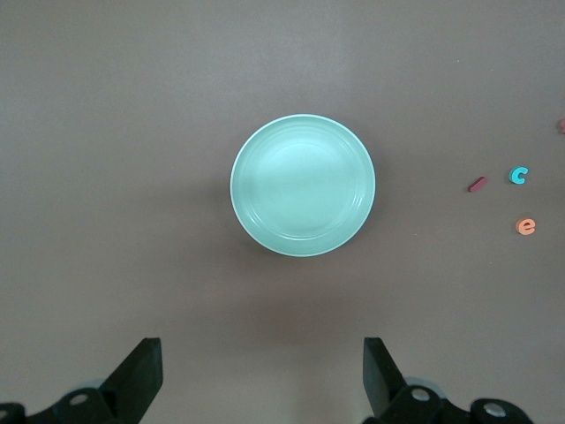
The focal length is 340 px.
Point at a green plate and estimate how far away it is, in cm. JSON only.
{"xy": [303, 185], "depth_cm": 48.7}
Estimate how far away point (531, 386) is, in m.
0.60
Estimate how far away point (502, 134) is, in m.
0.48
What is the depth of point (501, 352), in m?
0.58
